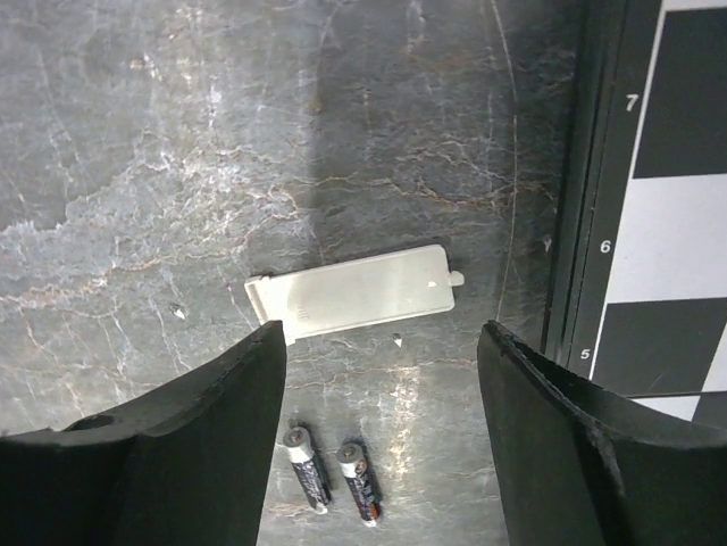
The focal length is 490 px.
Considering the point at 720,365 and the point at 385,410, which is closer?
the point at 720,365

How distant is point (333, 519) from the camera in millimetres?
218

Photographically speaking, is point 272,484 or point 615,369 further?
point 272,484

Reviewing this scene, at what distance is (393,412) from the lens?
0.183m

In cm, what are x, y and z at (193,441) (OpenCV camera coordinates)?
(-2.7, 2.7, 7.9)

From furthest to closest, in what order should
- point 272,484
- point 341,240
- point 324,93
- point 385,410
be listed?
point 272,484 → point 385,410 → point 341,240 → point 324,93

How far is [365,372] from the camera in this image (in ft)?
0.568

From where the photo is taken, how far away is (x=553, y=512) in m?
0.081

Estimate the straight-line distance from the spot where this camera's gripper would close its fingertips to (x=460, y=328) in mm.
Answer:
29

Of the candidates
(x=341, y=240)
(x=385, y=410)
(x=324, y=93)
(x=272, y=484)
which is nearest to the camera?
(x=324, y=93)

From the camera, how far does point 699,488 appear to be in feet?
0.155

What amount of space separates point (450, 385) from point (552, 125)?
0.094 meters

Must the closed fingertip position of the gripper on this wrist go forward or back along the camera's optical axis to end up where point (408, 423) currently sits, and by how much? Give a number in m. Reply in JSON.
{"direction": "forward", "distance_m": 0.036}

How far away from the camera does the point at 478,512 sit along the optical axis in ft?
0.699

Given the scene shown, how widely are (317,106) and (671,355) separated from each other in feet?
0.403

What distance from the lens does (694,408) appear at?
0.149 meters

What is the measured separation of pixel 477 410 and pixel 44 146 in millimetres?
160

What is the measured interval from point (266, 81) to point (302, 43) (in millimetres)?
13

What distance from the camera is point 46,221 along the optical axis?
0.147 meters

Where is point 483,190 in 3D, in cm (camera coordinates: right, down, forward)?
(3.4, -2.3, 13.7)

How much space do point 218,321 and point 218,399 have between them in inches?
3.05

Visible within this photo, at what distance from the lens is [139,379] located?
7.00 inches

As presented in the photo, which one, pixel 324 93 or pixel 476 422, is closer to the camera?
pixel 324 93

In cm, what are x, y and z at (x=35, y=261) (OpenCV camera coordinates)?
(-10.0, -0.4, 15.4)

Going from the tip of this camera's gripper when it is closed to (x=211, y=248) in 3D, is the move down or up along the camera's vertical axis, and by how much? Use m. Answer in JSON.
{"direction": "up", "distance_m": 0.025}

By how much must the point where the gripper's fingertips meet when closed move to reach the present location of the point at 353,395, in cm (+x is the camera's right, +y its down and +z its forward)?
(-0.9, 2.7, 3.0)

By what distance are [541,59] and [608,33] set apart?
23 mm
